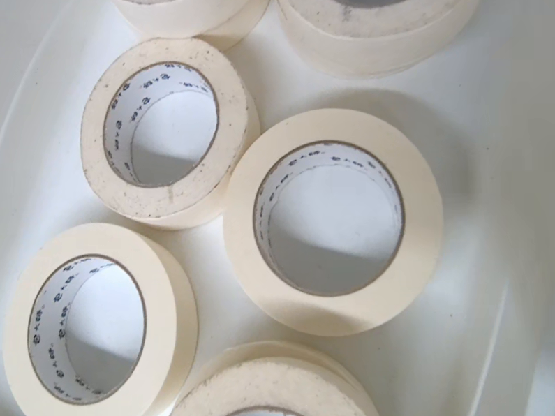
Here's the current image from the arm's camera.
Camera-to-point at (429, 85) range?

304 mm.

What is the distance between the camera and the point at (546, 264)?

196 mm.

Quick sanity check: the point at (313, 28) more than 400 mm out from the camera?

No.

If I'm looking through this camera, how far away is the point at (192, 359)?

282 mm.

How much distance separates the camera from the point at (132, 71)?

302 mm.

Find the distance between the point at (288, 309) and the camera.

253 mm.

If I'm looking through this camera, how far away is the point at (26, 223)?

321 mm.

